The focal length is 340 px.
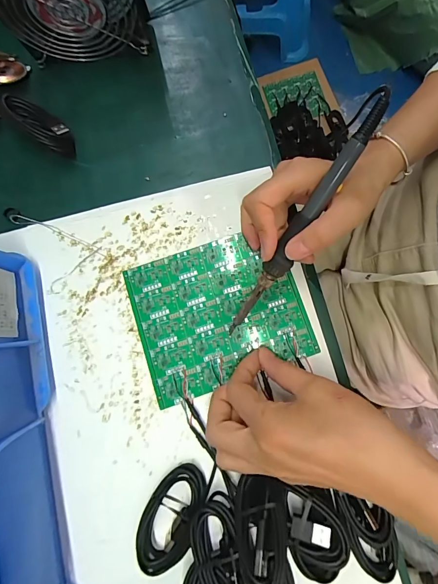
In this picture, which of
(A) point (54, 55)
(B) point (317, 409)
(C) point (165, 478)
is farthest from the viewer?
(A) point (54, 55)

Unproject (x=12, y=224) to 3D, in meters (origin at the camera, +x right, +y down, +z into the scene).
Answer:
(-0.190, -0.066, 0.330)

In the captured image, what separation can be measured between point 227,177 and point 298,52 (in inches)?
42.21

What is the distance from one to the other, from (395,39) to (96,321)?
48.17 inches

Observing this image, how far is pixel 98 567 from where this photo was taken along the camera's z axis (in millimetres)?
304

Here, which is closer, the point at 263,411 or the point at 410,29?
the point at 263,411

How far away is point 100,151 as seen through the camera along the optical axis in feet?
1.089

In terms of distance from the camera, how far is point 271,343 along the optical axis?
304 millimetres

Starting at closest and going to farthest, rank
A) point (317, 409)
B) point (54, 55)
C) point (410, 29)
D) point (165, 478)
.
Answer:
point (317, 409) → point (165, 478) → point (54, 55) → point (410, 29)

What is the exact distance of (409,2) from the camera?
32.82 inches

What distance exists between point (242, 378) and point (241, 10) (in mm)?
1136

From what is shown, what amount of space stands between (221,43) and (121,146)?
0.153 meters

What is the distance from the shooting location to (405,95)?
1.047 metres

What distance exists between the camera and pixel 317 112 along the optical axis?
805 mm

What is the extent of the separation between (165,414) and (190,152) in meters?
0.241

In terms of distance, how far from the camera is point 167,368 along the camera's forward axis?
0.310m

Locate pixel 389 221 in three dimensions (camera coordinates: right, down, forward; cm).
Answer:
(19.6, -8.2, 36.6)

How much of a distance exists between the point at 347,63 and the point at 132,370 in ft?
4.106

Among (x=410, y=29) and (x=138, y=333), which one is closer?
(x=138, y=333)

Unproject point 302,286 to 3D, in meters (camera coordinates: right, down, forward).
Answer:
(0.076, -0.006, 0.304)

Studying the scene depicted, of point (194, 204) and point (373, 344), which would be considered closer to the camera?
point (194, 204)

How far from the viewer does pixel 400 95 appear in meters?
1.050

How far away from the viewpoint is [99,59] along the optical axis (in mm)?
336
